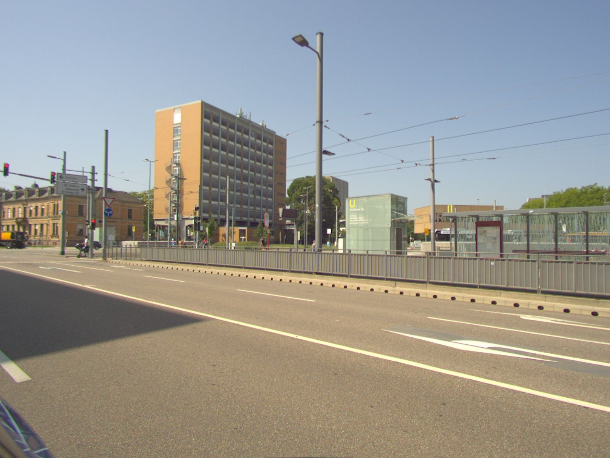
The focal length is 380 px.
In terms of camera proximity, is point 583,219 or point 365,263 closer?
point 365,263

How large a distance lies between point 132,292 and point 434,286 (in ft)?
27.6

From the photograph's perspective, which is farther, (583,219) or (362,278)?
(583,219)

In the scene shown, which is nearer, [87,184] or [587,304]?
[587,304]

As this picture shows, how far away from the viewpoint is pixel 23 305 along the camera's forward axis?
8369 millimetres

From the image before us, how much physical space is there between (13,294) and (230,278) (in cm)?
757

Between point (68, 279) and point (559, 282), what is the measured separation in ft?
49.9

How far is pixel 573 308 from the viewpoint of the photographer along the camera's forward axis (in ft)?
26.8

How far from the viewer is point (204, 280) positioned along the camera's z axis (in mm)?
14721

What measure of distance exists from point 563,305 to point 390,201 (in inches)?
653

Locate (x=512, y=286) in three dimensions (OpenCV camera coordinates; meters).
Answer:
(5.23, 1.40, 9.49)

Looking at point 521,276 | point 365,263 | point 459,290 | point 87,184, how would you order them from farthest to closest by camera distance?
point 87,184 > point 365,263 > point 459,290 > point 521,276

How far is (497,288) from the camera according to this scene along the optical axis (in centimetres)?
1025

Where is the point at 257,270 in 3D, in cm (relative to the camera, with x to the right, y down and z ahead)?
(-201, 174, 1637)

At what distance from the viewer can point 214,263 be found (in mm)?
18205

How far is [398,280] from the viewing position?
39.7ft

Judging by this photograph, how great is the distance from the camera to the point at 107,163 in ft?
91.0

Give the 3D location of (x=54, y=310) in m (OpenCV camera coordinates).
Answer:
(-5.08, 1.61, 7.82)

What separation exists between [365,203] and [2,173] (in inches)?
956

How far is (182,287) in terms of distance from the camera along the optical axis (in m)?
11.8

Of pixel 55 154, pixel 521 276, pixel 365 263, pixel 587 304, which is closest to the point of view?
pixel 587 304

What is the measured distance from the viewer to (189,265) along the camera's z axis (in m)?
19.9

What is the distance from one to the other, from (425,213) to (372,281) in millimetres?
59698
